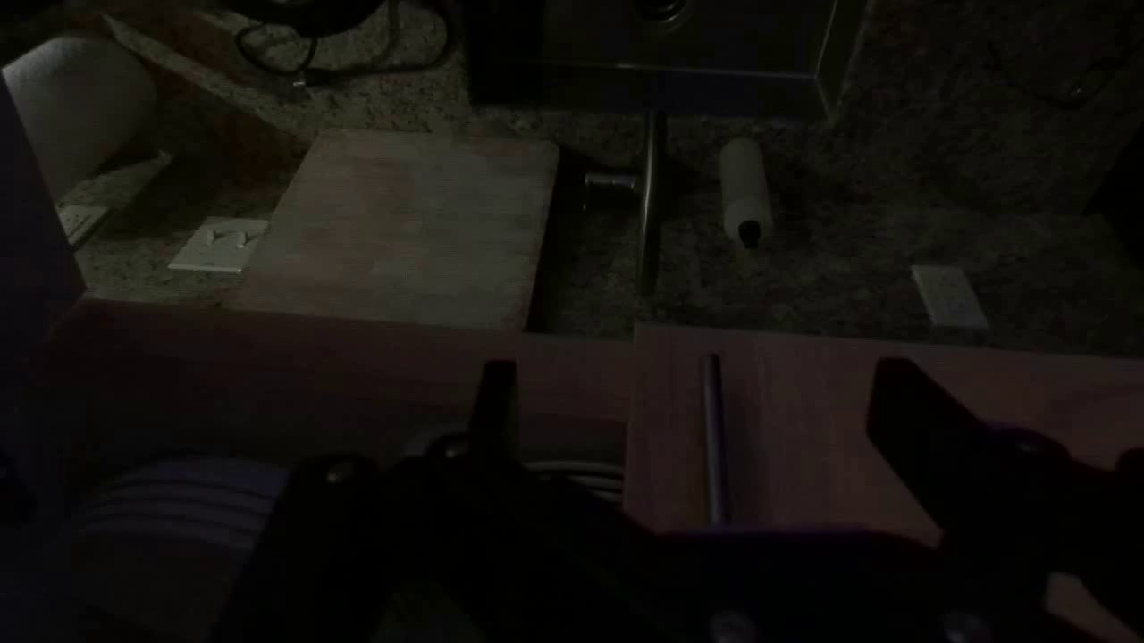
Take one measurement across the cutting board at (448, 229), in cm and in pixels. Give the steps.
Physical size: about 38.7 cm
Edges: (274, 215), (542, 237)
Apparent size = sqrt((542 - 274)^2 + (237 - 215)^2) = 269 px
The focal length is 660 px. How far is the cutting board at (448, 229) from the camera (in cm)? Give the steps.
Distance = focal length * physical size / apparent size = 660 * 38.7 / 269 = 95.0 cm
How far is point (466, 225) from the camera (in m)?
0.900
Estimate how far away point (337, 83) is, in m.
1.002
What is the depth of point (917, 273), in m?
0.871
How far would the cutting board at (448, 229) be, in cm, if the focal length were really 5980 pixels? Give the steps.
Distance = focal length * physical size / apparent size = 5980 * 38.7 / 269 = 860.3 cm
